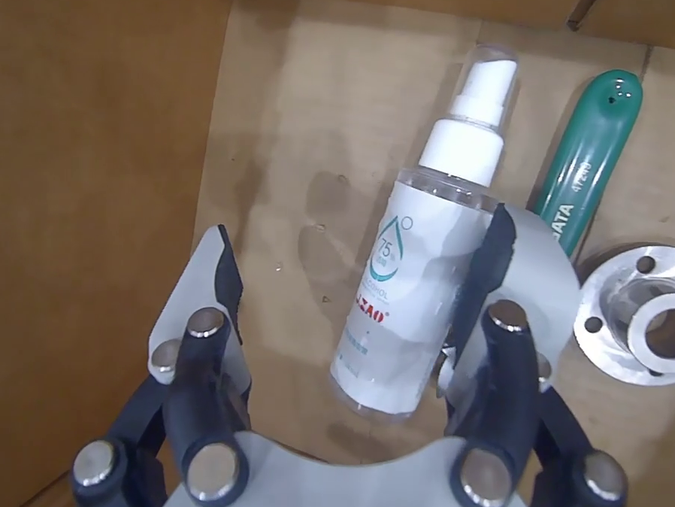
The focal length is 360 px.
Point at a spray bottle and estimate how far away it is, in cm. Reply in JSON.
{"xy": [440, 209], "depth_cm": 12.0}
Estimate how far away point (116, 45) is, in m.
0.126
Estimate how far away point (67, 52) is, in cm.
11.1
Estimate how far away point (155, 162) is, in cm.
15.6
